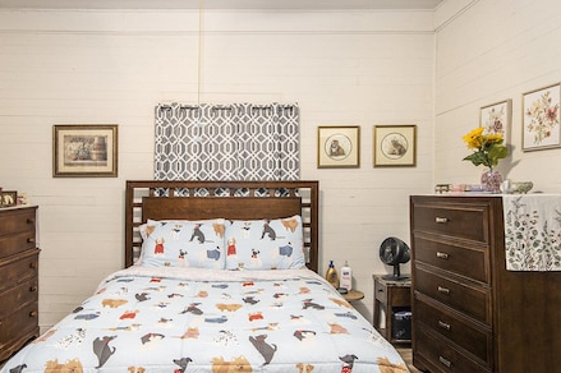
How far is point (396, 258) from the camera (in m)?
3.88
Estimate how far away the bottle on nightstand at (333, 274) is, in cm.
389.3
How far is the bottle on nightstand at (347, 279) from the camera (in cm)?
390.0
